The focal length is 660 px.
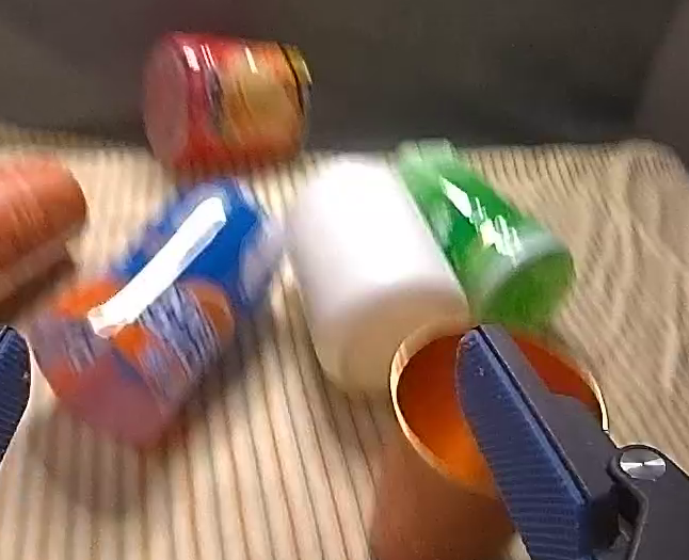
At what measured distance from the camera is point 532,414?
0.098 m

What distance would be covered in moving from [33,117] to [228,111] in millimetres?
163

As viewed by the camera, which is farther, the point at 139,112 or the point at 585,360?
the point at 139,112

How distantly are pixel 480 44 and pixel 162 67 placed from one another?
264 mm

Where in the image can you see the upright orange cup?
[453, 460]

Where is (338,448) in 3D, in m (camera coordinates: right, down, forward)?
(-0.001, 0.072, 0.276)

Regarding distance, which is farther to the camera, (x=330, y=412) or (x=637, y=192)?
(x=637, y=192)

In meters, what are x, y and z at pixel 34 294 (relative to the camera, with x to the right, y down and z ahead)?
(-0.156, 0.012, 0.309)

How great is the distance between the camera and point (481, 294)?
312mm

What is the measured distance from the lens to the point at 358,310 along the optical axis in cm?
26.7

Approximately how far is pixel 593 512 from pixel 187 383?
19.6 cm

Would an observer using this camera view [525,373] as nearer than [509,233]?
Yes

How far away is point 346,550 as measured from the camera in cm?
23.6

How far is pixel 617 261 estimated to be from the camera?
42.2cm

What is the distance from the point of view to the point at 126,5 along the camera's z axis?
410 millimetres

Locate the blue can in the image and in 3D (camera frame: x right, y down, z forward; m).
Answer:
(160, 317), at (-0.068, 0.015, 0.240)

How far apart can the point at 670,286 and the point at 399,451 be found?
0.298 metres

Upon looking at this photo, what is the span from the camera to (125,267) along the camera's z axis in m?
0.253

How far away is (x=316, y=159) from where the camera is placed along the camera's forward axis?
1.525ft
